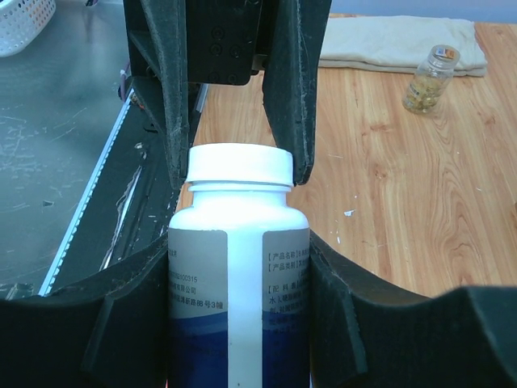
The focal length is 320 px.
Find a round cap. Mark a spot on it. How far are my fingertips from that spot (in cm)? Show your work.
Where the fingertips would meet: pixel (242, 233), depth ≈ 14.9 cm
Round cap: pixel (234, 162), depth ≈ 9.6 cm
Forward = object depth − fingertip depth = 9.6 − 14.9 = -5.3 cm
Right of the fingertips ≈ 0.0 cm
Down from the fingertips ≈ -2.9 cm
Total distance = √(forward² + right² + down²) = √((-5.3)² + 0.0² + (-2.9)²) = 6.0 cm
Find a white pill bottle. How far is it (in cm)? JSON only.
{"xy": [239, 242], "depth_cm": 8.9}
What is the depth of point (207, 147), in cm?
9.9
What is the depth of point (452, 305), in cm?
3.6
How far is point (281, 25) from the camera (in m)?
0.128
